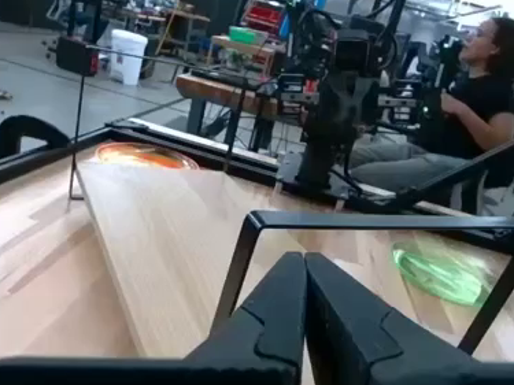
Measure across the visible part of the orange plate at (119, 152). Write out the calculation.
Real size ≈ 15.6 cm
Edges: (96, 151), (190, 159)
Size in the image = √((190 - 96)² + (159 - 151)²) = 94 px
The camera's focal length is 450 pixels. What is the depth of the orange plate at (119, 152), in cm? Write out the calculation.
Depth = focal length × real size / size in the image = 450 × 15.6 / 94 = 74.7 cm
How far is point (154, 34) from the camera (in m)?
4.656
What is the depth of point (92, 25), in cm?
456.7
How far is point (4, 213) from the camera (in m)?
0.469
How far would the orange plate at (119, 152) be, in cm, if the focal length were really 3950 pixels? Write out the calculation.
Depth = focal length × real size / size in the image = 3950 × 15.6 / 94 = 655.5 cm
